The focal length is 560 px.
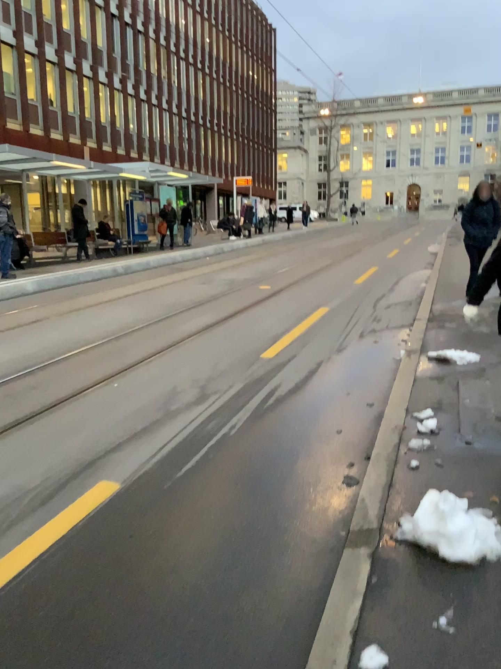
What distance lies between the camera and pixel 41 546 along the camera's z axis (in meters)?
2.62

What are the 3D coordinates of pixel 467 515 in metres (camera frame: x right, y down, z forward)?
(0.94, 0.81, 2.40)

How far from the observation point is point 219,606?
2.19 meters

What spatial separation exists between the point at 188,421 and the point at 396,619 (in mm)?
2486

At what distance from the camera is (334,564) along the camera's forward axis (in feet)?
7.88

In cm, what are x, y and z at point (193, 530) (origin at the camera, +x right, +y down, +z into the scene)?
(-28, 100, 273)

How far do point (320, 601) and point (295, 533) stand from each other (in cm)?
49

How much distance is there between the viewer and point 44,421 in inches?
171

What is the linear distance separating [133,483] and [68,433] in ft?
3.39

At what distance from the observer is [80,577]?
7.87 feet

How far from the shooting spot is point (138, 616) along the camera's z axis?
2152 mm

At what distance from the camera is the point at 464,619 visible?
1.95m

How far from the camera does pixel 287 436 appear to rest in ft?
12.6

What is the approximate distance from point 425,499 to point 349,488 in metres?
0.59

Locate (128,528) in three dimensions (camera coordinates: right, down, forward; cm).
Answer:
(-61, 100, 277)

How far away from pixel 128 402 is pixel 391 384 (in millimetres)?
2264

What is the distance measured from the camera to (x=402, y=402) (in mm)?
4203
